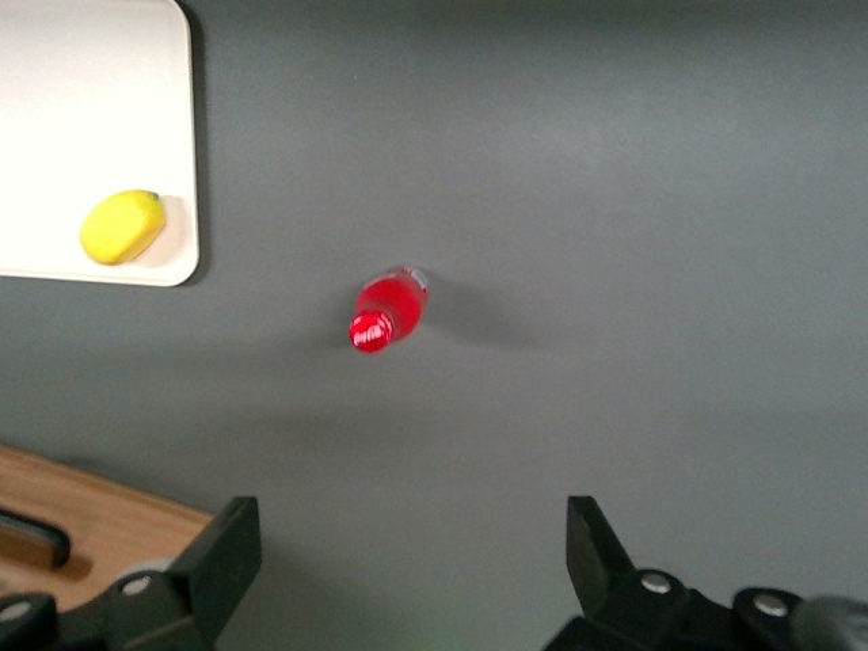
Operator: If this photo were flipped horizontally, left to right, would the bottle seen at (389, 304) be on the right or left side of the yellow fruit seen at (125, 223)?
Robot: Left
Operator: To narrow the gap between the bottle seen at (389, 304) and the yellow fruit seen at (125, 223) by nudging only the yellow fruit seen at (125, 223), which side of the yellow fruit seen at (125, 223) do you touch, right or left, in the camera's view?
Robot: Left
